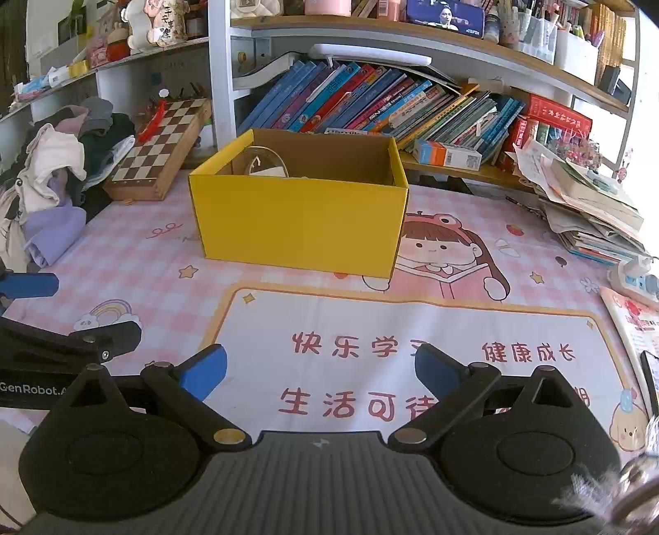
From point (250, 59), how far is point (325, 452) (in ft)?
2.88

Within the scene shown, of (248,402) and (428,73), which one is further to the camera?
(428,73)

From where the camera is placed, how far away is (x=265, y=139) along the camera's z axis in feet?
1.56

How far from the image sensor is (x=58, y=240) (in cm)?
36.8

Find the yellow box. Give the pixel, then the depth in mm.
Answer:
[300,222], 327 mm

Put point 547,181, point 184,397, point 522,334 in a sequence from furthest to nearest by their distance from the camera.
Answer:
point 547,181
point 522,334
point 184,397

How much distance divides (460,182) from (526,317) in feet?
1.27

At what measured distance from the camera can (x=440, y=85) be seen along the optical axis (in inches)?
21.07

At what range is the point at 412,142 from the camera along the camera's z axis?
61.2 cm

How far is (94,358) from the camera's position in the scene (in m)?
0.11

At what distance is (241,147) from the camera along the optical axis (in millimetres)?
436

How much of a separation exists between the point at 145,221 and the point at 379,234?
1.273 ft

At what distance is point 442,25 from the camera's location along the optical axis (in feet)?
1.31

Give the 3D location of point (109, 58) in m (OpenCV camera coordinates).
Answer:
(-0.537, -0.555, 0.503)

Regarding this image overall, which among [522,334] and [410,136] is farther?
[410,136]

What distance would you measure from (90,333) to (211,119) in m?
0.66

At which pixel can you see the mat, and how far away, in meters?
(412, 312), 0.322 meters

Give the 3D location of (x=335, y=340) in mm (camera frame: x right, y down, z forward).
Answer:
(17, 64, 293)

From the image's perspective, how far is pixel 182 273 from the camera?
1.186 ft
